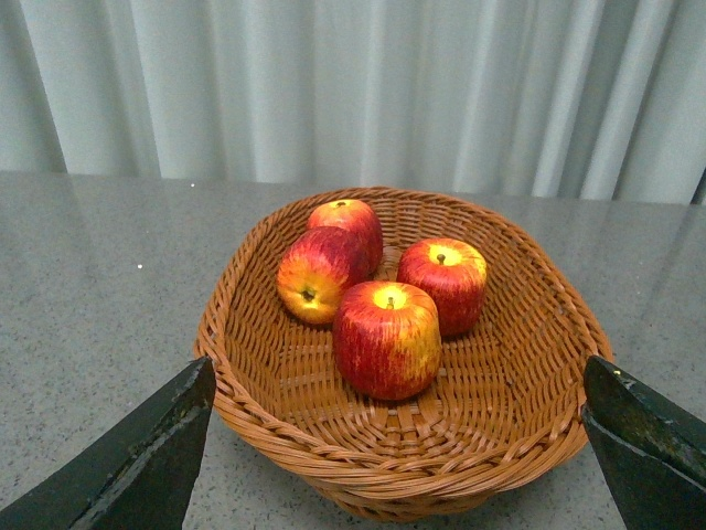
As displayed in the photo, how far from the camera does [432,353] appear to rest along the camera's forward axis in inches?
10.04

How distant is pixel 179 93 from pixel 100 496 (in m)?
0.665

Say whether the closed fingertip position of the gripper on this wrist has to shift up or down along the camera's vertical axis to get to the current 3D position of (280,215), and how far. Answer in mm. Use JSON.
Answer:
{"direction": "up", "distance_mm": 71}

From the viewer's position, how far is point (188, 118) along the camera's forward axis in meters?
0.645

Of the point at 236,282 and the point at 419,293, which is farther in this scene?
the point at 236,282

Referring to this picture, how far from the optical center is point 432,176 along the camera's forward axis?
2.260ft

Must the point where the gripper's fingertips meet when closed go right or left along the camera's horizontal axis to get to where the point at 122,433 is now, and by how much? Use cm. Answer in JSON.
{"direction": "left", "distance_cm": 4.7}

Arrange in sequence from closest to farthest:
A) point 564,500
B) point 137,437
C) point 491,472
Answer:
point 137,437 → point 491,472 → point 564,500

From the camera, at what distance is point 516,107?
633 millimetres

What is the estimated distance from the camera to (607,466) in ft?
0.293

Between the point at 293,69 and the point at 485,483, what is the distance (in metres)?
0.587

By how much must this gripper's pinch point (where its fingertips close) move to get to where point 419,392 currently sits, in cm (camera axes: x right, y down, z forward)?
(3.2, 5.2, 16.4)

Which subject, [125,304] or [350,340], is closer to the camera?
[350,340]

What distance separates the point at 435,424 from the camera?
0.261 m

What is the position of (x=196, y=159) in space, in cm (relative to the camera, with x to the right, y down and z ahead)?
(-24.1, -17.3, 67.8)

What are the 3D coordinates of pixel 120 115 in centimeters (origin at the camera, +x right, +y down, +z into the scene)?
(-36.1, -24.3, 67.9)

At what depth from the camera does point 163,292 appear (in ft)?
1.303

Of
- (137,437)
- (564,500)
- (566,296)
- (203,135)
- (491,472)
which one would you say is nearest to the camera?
(137,437)

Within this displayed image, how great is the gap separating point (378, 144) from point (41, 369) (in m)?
0.489

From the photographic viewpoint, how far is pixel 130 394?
11.41 inches

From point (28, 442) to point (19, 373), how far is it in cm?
7.1

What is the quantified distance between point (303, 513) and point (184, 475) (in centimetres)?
16.2

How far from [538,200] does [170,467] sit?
660 mm

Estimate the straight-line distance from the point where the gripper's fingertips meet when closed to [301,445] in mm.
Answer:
98

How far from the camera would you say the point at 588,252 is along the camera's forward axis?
499 millimetres

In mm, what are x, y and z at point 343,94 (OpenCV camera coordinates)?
(-13, -255, 632)

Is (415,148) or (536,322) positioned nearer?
(536,322)
